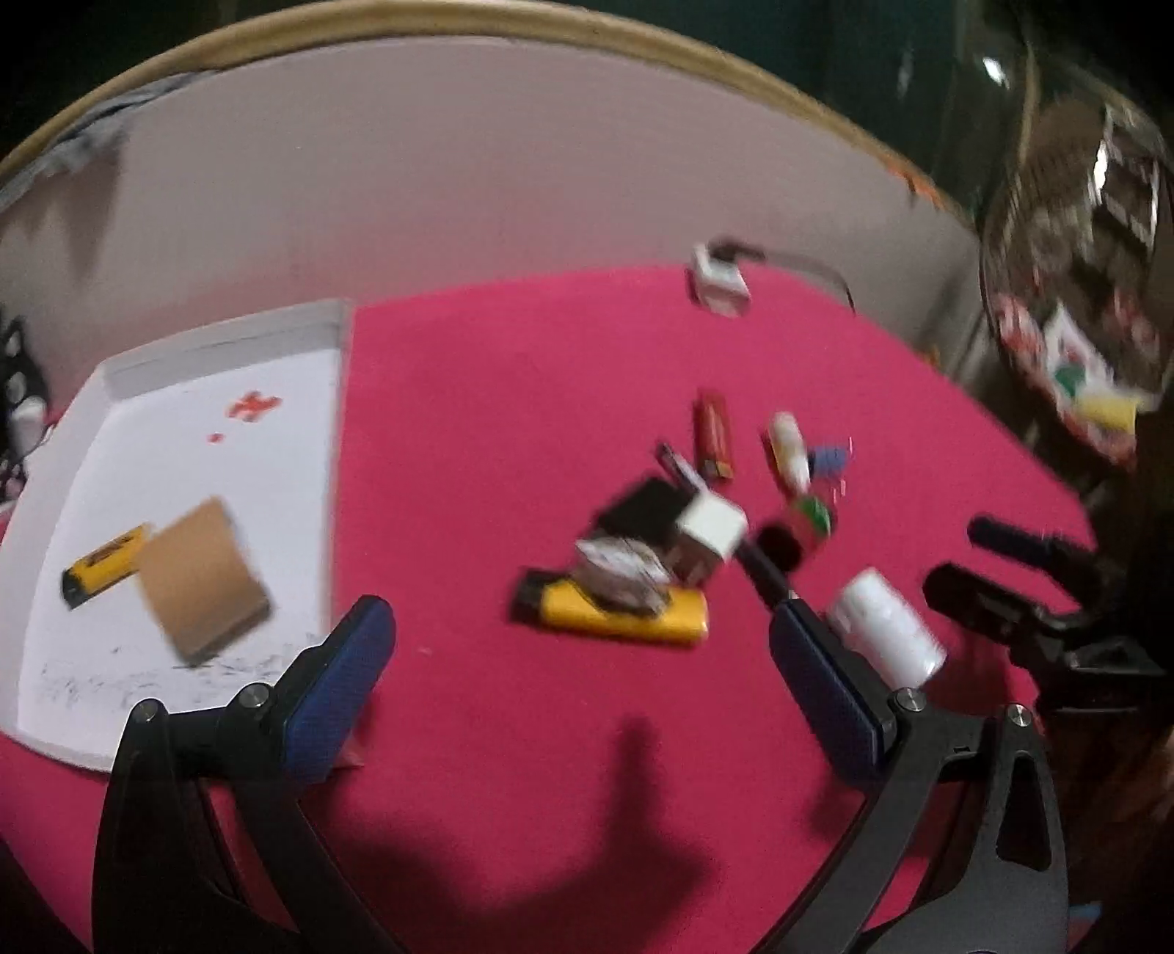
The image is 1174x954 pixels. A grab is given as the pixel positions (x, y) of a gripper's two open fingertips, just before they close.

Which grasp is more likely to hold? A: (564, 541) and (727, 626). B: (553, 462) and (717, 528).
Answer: A

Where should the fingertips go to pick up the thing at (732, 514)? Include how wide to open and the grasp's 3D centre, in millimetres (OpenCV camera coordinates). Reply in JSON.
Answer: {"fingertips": [[561, 535], [737, 598]], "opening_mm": 82, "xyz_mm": [30, 38, 191]}

